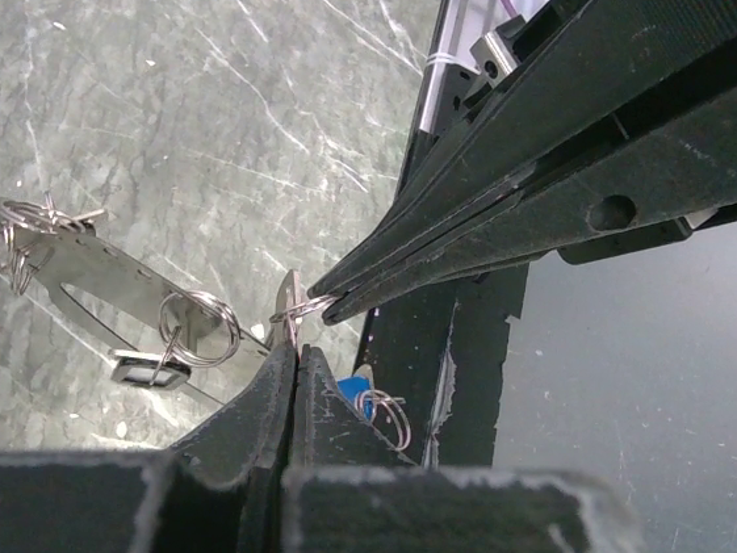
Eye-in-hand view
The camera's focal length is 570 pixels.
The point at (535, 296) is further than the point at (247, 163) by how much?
Around 6.4 centimeters.
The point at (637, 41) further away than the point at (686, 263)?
Nope.
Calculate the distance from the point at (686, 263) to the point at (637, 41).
Around 53.5 centimeters.
